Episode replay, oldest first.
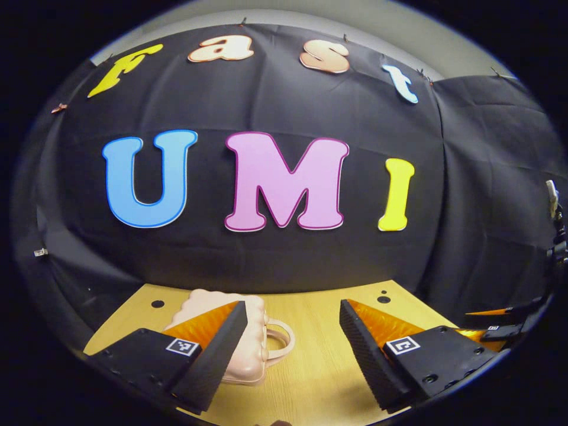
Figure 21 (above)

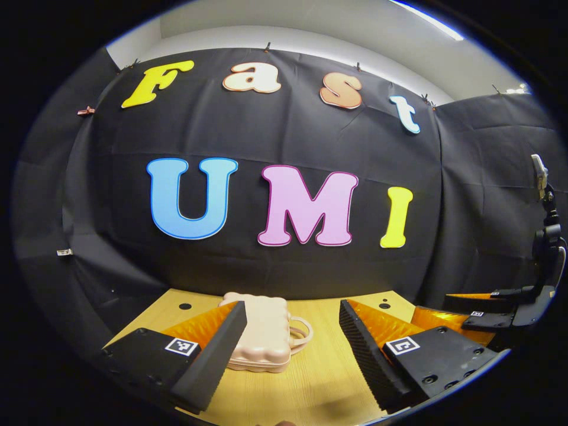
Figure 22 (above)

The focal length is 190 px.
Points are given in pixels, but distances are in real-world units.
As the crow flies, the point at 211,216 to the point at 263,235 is 19 cm.
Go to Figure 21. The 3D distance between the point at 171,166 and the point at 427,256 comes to 113 cm.
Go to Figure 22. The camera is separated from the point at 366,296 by 79 cm.
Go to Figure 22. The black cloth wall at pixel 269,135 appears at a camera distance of 62 cm.
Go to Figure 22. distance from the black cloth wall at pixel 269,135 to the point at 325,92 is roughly 35 cm
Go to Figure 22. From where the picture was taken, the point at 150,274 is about 66 cm away.
